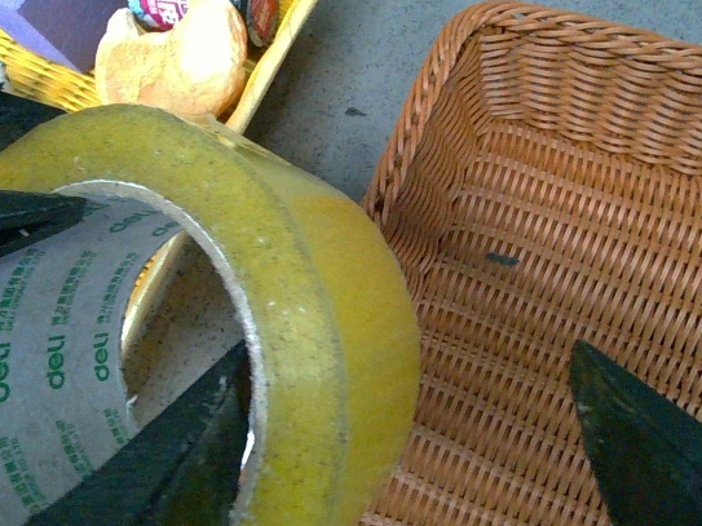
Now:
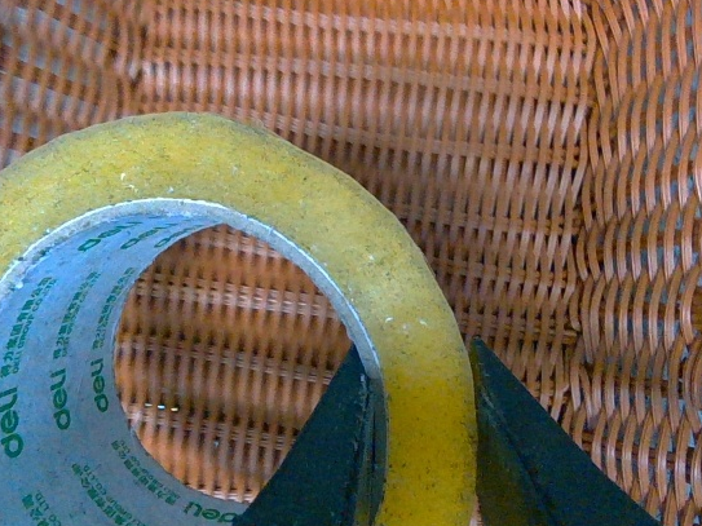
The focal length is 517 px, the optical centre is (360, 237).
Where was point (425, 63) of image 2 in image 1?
[658, 237]
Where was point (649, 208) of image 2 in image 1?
out of view
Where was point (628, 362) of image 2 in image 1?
out of view
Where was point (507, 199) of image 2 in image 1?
out of view
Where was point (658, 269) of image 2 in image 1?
out of view
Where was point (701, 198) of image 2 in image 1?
out of view
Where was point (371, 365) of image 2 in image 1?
moved
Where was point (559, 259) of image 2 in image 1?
out of view
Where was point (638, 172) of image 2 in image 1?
out of view
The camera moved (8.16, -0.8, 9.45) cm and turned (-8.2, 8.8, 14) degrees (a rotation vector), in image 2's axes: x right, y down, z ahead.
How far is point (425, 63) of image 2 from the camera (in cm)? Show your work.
In image 1: (658, 237)
Lens distortion: small
Corrected for the turn = (658, 237) rotated by (8.2, -8.8, -14) degrees = (548, 106)
Parallax in x = 548 - 425 = 123 px
Pixels from centre = 548 - 360 = 188 px
Depth = (focal length * move right - pixels from centre * move ahead) / parallax = (517 * 8.16 - 188 * 9.45) / 123 = (4218.72 - 1776.6) / 123 = 2442.12 / 123 = 19.9 cm
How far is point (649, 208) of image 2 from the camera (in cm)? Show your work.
In image 1: out of view, so can't triangulate
Estimated depth: about 16.1 cm
